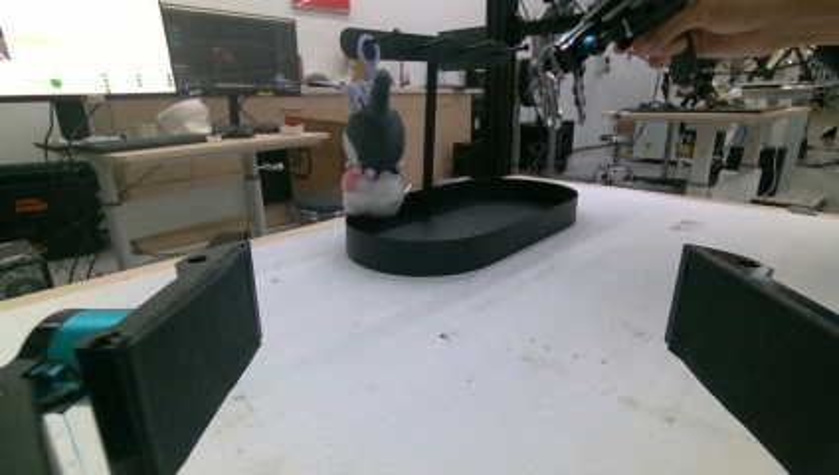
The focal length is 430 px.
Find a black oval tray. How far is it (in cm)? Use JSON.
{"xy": [464, 222], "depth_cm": 47.8}
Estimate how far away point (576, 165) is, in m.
3.529
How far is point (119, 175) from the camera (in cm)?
218.6
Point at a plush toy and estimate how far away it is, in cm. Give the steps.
Position in the image: (374, 133)
Endpoints: (371, 214), (376, 70)
Size in the image = sqrt((376 - 371)^2 + (214 - 70)^2) = 144 px
Real size: about 12.6 cm
Distance from the camera = focal length * real size / size in the image = 430 * 12.6 / 144 = 37.6 cm
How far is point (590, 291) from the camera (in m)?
0.306
